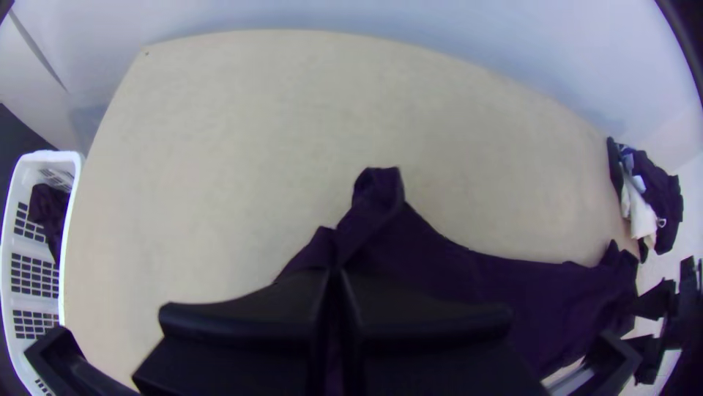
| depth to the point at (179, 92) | 0.253 metres. |
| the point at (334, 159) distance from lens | 0.239 metres. |
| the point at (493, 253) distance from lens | 0.225 metres. |
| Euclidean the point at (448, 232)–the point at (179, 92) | 0.349 metres. |
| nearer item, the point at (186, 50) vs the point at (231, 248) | The point at (231, 248). |
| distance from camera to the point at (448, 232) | 0.228 metres. |
